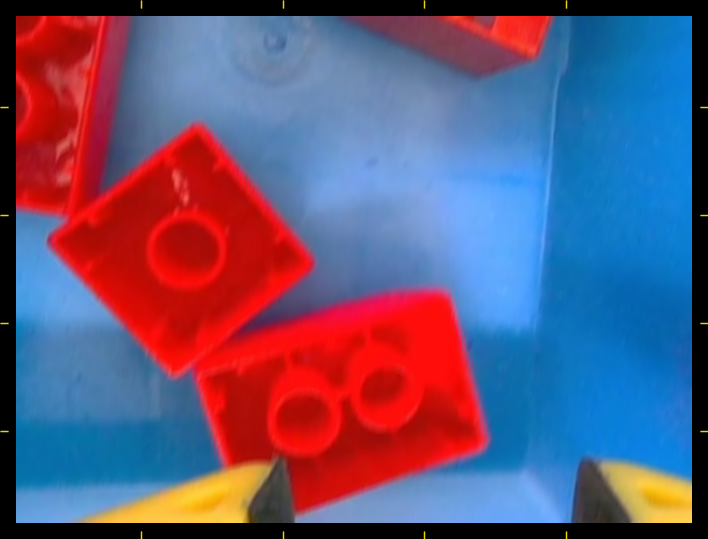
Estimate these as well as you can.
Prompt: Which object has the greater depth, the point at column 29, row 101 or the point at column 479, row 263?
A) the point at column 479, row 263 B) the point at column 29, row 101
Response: A)

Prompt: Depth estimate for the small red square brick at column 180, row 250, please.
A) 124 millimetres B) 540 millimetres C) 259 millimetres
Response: A)

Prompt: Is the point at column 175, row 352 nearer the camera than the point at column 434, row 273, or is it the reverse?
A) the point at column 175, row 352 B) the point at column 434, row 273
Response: A)

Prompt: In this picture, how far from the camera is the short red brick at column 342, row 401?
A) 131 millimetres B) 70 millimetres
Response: A)

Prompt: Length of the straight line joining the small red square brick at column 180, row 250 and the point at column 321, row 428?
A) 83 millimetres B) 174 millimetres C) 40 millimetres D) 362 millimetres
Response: C)

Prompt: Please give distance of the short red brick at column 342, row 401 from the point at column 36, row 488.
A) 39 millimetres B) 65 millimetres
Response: B)

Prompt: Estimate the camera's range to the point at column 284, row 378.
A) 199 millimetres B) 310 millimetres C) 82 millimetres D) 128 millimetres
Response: D)

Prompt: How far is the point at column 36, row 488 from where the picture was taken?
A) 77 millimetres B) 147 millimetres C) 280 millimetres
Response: B)

